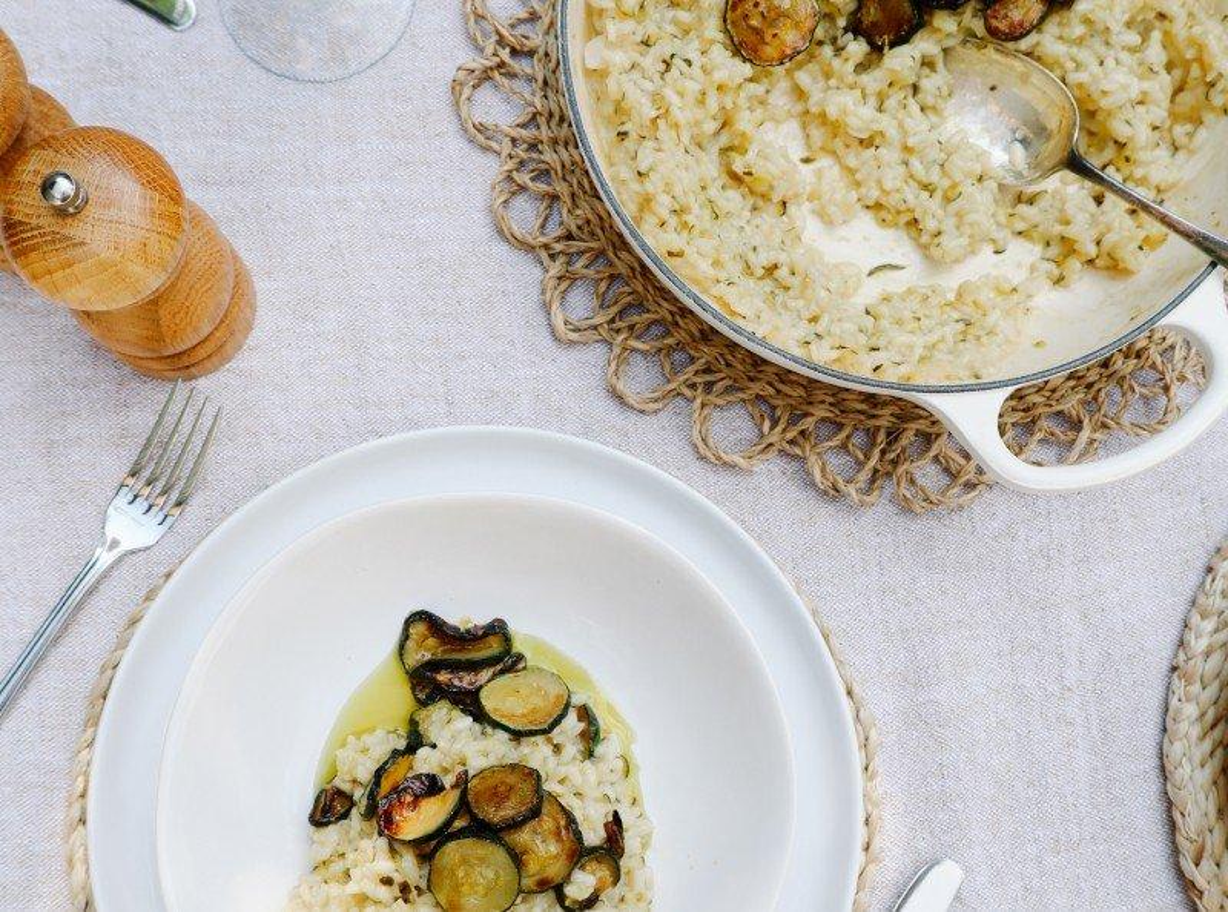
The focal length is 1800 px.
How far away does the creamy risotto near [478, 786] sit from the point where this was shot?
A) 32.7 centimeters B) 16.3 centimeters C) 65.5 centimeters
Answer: C
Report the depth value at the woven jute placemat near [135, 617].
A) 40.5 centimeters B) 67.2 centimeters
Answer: B
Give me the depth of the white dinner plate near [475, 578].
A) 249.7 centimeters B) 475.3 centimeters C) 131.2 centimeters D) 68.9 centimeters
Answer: D
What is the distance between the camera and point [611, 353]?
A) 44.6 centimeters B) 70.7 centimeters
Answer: B
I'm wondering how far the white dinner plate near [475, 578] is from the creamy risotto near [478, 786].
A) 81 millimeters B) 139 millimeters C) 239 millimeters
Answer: A
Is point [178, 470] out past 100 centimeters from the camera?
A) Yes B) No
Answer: B
